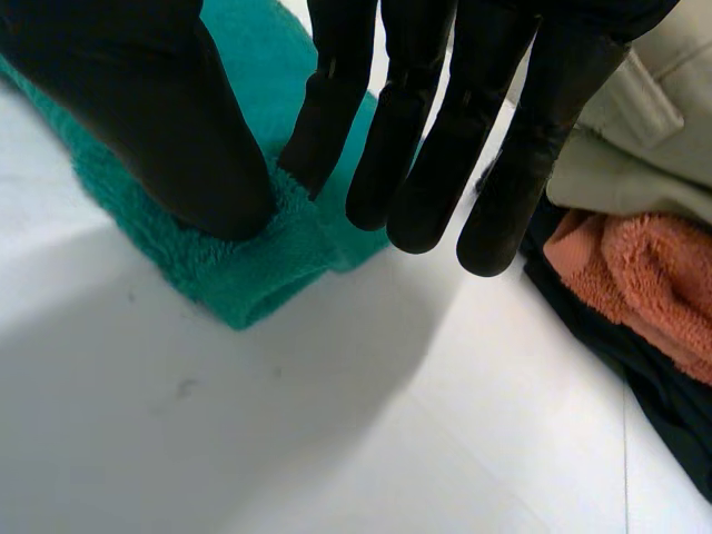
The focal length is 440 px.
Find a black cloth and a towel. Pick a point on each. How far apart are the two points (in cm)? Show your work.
Black cloth: pixel (675, 403), depth ≈ 20.0 cm
Towel: pixel (641, 267), depth ≈ 17.5 cm
Gap in the image plane ≈ 7.1 cm
Depth gap = 20.0 - 17.5 = 2.5 cm
Total distance = sqrt(gap in the image plane^2 + depth gap^2) = sqrt(7.1^2 + 2.5^2) = 7.5 cm
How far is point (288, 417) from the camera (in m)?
0.11
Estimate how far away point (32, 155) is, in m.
0.12
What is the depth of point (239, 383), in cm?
11.3
